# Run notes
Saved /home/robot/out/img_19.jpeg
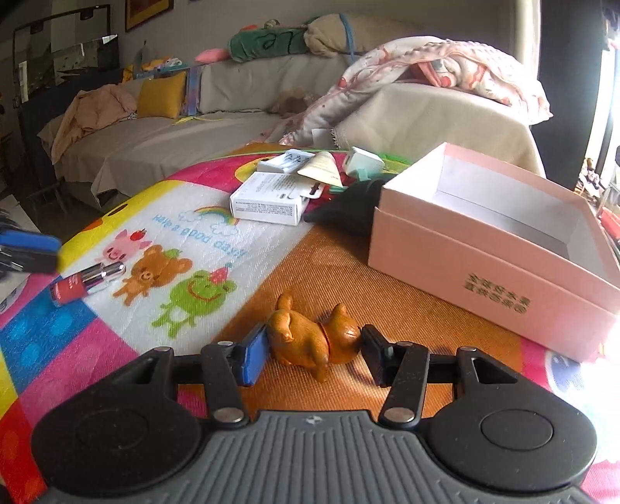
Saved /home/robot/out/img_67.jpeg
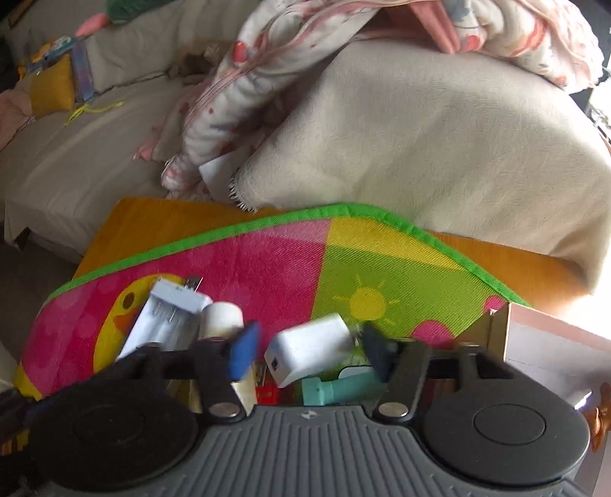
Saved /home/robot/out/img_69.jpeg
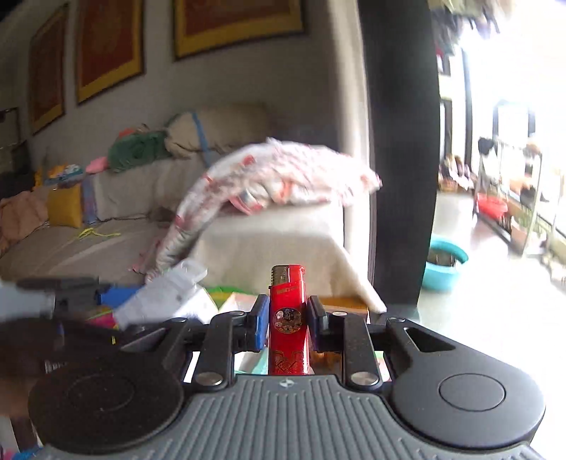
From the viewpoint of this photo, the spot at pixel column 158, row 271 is 57.0 centimetres away.
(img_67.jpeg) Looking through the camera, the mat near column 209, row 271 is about 20.8 centimetres away.
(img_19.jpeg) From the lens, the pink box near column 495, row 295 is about 16.7 centimetres away.
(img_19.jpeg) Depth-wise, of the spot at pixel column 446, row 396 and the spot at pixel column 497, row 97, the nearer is the spot at pixel column 446, row 396.
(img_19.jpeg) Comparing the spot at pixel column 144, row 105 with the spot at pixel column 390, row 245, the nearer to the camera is the spot at pixel column 390, row 245.
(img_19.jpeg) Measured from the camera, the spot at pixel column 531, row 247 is 13.9 centimetres away.
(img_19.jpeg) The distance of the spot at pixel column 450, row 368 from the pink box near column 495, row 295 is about 11.6 centimetres.
